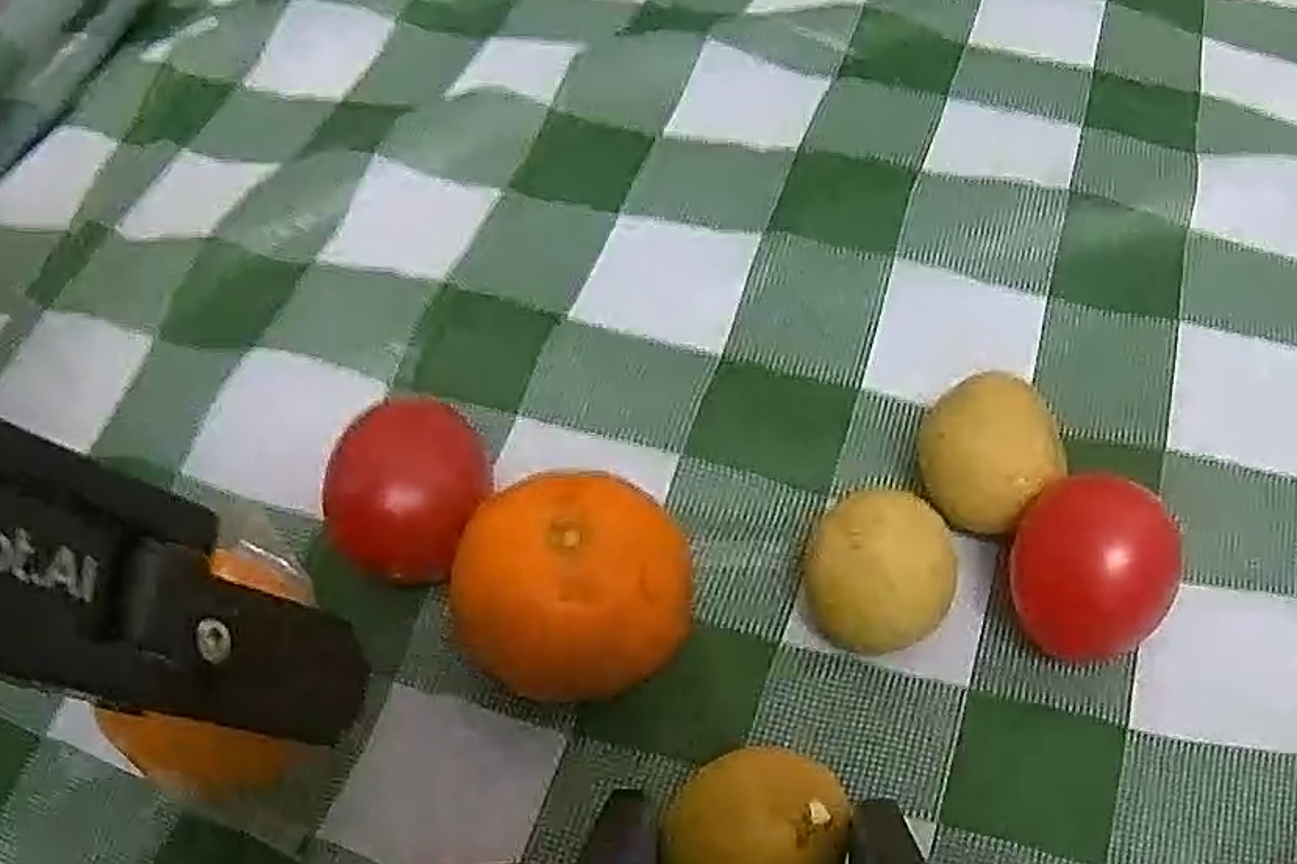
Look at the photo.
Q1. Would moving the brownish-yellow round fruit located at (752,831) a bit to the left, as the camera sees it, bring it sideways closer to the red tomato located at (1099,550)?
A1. no

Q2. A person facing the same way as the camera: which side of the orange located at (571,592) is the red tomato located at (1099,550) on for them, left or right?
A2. right

